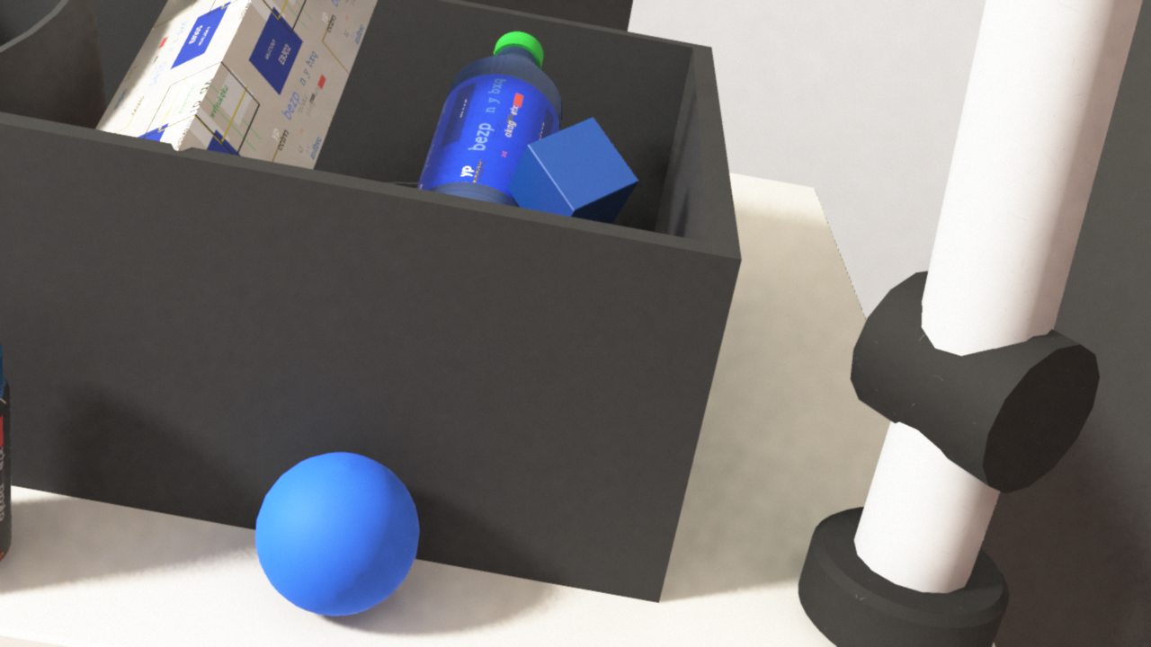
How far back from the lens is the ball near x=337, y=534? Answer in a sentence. The ball near x=337, y=534 sits about 0.508 metres away.
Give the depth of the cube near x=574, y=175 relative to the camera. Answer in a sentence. It's roughly 0.623 metres from the lens.
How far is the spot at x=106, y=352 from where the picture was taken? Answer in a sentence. The camera is 0.557 metres from the spot at x=106, y=352.
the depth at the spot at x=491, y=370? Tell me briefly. Maybe 0.549 metres.
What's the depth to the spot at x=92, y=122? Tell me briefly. 0.639 metres.
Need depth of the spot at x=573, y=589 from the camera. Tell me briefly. Close to 0.589 metres.
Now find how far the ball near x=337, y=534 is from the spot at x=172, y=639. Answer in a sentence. They're about 0.079 metres apart.
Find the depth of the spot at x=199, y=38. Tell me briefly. Maybe 0.596 metres.
